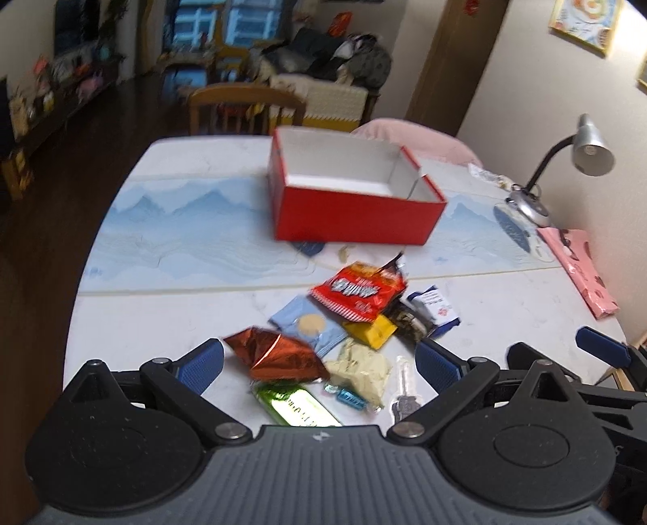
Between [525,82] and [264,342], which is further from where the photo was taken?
[525,82]

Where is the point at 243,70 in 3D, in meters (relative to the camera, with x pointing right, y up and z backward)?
(-1.101, 2.872, -3.570)

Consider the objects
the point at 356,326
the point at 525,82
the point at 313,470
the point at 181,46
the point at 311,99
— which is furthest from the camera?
the point at 181,46

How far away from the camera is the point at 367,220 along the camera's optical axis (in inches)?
18.62

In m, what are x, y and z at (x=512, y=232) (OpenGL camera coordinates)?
(0.522, 0.099, -0.696)

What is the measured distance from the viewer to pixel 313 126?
2.052 metres

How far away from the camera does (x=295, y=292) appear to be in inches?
16.50

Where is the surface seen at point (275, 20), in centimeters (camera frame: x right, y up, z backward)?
(-70.1, 392.4, -352.2)

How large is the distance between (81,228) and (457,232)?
1796 mm

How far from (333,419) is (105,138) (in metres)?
2.850

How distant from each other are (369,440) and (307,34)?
4.398 meters

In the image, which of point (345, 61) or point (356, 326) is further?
point (345, 61)

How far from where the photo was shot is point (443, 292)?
481 mm

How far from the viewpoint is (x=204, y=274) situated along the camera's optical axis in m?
0.405

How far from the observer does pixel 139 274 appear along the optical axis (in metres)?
0.376

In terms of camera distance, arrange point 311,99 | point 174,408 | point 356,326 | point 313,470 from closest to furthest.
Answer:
1. point 313,470
2. point 174,408
3. point 356,326
4. point 311,99

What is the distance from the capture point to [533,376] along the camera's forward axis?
7.5 centimetres

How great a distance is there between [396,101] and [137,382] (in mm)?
2574

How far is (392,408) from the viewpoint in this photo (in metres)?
0.328

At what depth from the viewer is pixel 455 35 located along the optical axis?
172.4 centimetres

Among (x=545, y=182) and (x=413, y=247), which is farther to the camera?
(x=545, y=182)

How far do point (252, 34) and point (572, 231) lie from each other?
4.977m

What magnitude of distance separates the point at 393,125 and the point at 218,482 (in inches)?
43.71
